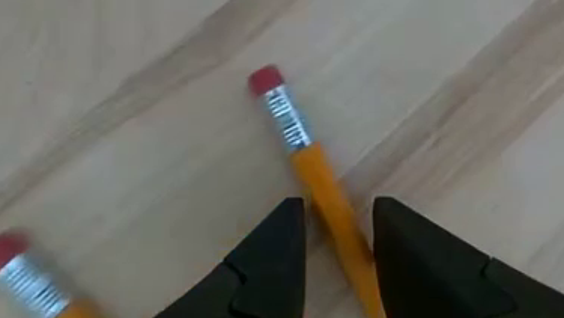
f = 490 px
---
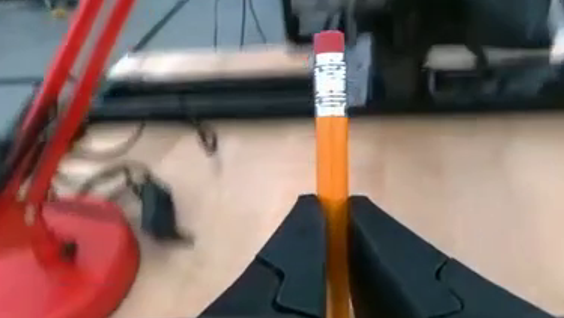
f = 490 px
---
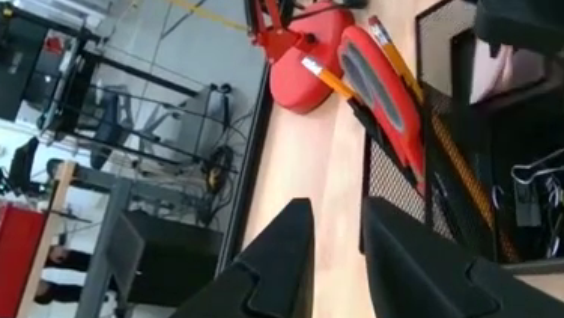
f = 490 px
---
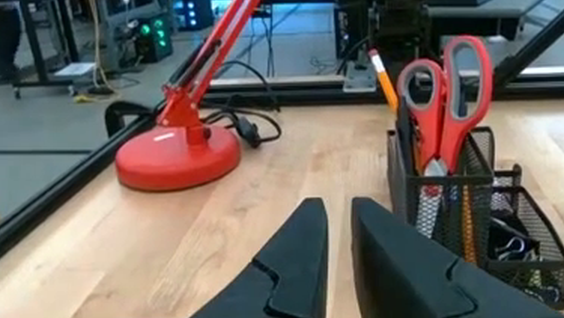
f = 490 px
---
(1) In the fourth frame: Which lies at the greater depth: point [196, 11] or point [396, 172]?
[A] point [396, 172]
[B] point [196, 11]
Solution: B
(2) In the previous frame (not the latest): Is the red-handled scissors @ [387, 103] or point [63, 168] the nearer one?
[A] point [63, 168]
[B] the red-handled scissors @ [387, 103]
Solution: B
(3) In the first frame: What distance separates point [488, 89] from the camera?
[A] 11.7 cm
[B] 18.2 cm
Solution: A
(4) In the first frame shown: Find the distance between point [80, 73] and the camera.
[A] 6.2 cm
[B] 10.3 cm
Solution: B
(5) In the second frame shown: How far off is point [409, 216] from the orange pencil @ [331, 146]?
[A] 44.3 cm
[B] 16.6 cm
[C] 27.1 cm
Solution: C
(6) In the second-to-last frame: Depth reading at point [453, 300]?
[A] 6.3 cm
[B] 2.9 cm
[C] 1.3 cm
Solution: A
